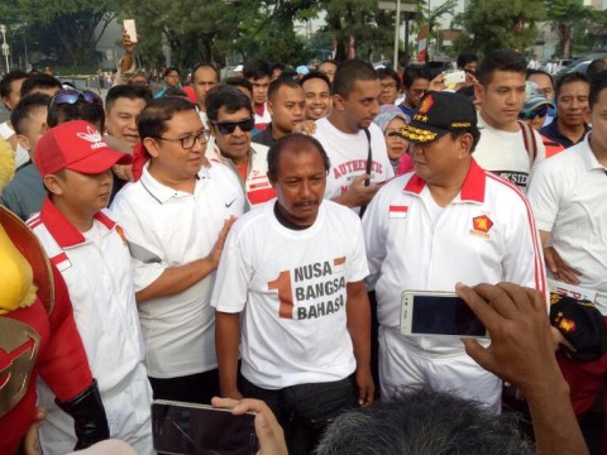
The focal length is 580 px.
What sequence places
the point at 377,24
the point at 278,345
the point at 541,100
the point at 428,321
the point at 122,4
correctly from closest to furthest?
1. the point at 428,321
2. the point at 278,345
3. the point at 541,100
4. the point at 377,24
5. the point at 122,4

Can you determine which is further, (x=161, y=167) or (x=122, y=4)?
(x=122, y=4)

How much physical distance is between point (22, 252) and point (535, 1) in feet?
93.1

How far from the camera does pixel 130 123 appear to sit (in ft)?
14.2

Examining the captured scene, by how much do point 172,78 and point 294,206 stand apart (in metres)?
10.6

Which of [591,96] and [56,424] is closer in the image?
[56,424]

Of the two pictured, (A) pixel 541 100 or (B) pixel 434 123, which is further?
(A) pixel 541 100

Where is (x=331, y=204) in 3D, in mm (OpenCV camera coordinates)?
(136, -111, 2774)

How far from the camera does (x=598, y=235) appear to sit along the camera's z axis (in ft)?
10.1

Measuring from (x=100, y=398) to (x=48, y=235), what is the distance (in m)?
0.62

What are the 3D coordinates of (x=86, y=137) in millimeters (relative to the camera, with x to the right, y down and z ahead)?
(-840, -350, 2269)

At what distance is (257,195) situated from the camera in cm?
343

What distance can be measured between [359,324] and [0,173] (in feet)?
5.90

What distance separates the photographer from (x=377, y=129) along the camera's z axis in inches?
162

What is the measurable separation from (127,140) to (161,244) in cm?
180

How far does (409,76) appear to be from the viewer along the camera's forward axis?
25.8ft

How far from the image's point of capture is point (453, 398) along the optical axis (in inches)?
53.2

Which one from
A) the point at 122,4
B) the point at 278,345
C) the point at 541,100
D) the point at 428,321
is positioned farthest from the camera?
the point at 122,4

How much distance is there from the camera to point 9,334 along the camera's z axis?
1597 millimetres

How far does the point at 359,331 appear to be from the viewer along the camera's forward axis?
286cm

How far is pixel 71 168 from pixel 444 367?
1816 millimetres

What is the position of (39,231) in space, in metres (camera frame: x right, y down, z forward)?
(-0.98, 0.02, 2.17)

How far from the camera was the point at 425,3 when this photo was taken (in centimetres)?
2692
